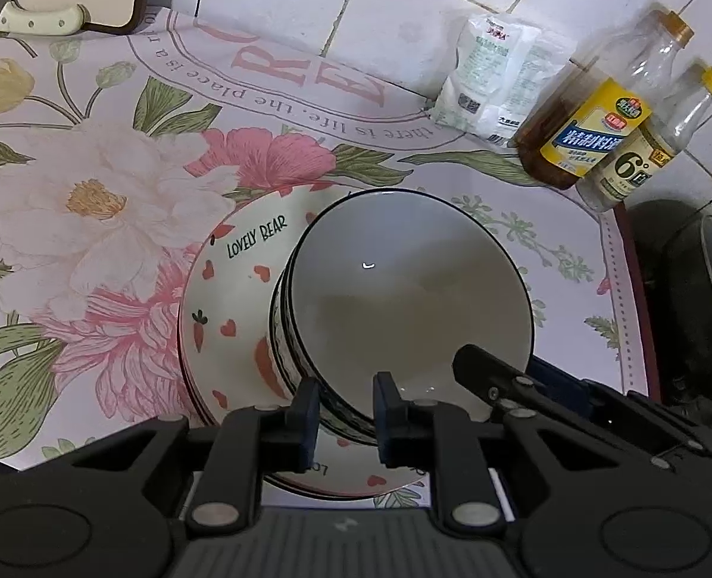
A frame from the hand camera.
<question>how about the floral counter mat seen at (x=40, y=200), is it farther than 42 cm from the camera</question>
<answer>no</answer>
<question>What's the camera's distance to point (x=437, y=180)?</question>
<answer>roughly 42.1 cm</answer>
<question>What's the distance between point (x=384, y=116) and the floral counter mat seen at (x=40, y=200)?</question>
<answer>roughly 33.4 cm</answer>
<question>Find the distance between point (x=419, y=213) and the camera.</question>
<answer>roughly 21.6 cm</answer>
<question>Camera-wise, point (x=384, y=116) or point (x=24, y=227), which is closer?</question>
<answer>point (x=24, y=227)</answer>
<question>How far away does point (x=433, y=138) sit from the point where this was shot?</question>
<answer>roughly 44.8 cm</answer>
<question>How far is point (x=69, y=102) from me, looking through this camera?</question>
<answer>roughly 30.7 cm</answer>
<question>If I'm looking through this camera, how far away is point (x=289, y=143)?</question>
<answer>roughly 37.2 cm</answer>
